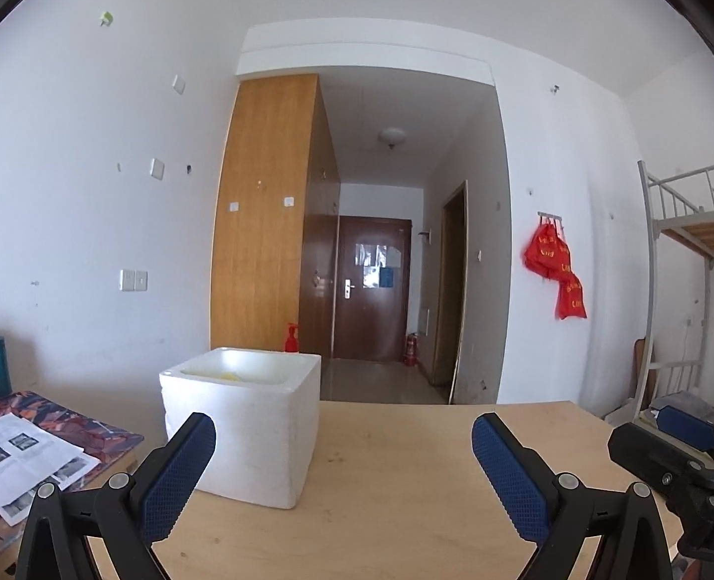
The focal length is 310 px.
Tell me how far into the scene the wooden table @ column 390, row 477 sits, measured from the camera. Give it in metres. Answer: 0.38
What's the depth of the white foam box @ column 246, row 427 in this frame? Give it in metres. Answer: 0.29
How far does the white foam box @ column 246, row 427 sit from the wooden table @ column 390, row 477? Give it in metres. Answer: 0.23
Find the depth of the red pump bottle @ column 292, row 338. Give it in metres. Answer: 0.55
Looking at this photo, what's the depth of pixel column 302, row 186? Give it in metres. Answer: 1.80
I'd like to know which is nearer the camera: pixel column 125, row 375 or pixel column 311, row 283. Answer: pixel column 125, row 375
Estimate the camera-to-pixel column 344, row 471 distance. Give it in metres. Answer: 0.39
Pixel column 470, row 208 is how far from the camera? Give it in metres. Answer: 2.44
